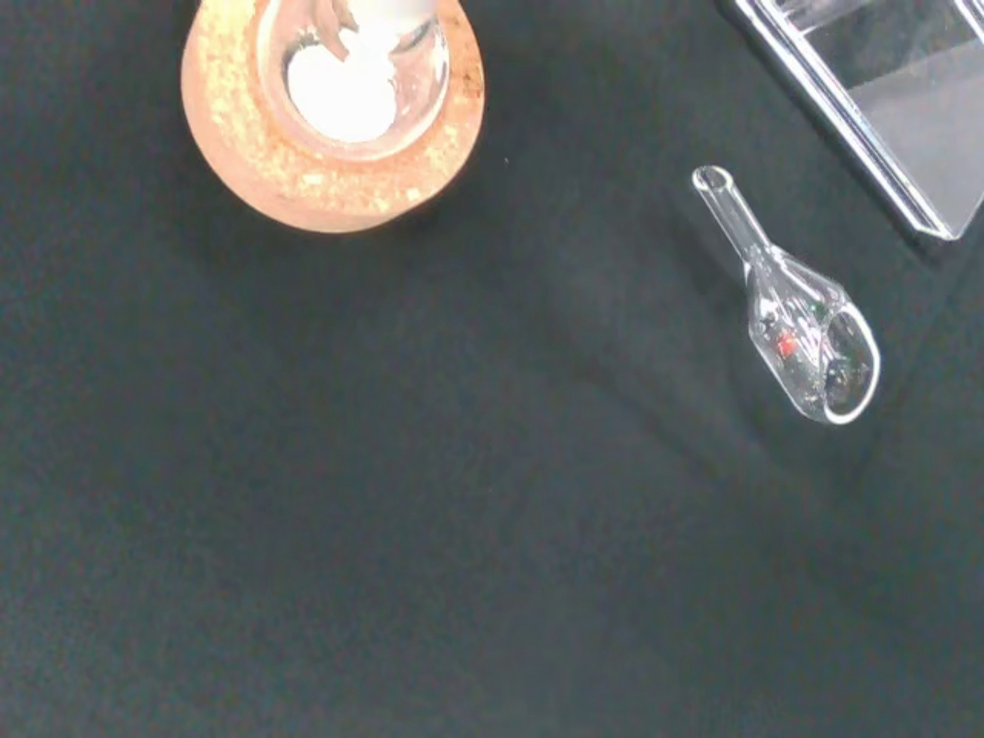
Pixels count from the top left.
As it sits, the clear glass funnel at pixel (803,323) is 0.03 m tall.
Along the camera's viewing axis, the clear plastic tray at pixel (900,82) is 0.37 m out.
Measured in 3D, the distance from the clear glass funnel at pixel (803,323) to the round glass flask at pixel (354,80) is 0.18 m.
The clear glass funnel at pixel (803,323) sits 0.33 m from the camera.
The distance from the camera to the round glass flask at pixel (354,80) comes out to 0.24 m.
